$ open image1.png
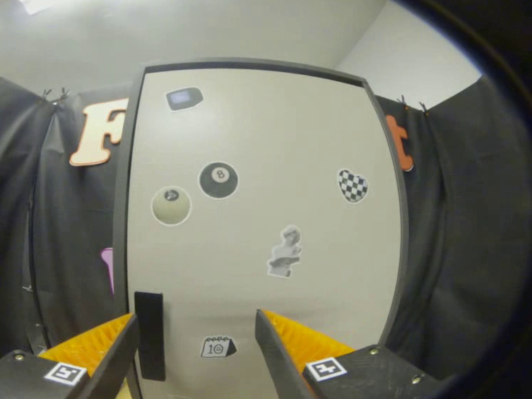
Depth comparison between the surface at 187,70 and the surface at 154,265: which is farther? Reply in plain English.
Looks like the surface at 187,70.
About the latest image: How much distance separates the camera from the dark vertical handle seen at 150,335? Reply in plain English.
18.6 cm or so.
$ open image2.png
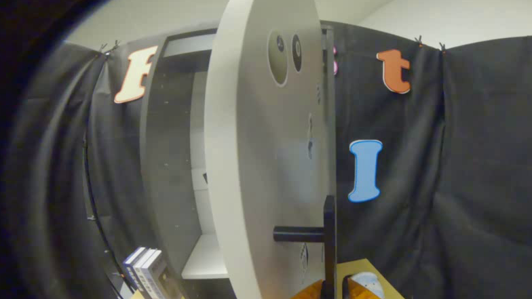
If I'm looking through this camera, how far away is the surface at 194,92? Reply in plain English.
It's roughly 73.7 cm from the lens.
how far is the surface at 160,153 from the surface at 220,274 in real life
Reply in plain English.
roughly 34.4 cm
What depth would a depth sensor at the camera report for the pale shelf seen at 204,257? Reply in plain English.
Approximately 51.0 cm.
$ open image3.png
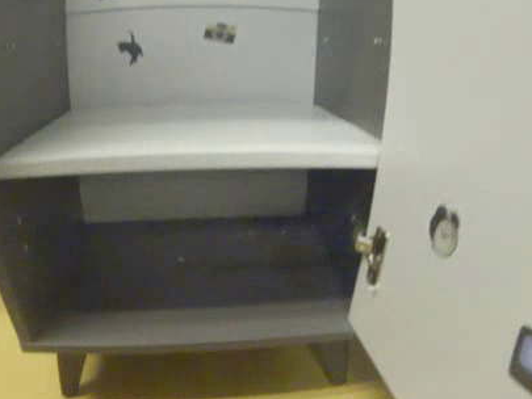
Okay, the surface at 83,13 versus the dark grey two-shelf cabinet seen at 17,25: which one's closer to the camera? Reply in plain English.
The dark grey two-shelf cabinet seen at 17,25 is closer to the camera.
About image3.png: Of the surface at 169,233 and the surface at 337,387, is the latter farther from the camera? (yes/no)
No.
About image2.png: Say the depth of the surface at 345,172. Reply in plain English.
The surface at 345,172 sits about 79.1 cm away.
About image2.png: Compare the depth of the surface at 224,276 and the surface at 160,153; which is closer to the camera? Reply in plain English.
The surface at 224,276 is the nearer one.
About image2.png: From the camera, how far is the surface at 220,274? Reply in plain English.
The surface at 220,274 sits about 43.1 cm away.
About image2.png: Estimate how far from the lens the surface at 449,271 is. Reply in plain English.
I'd estimate 56.1 cm.
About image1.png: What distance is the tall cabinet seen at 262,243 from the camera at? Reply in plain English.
Roughly 24.3 cm.
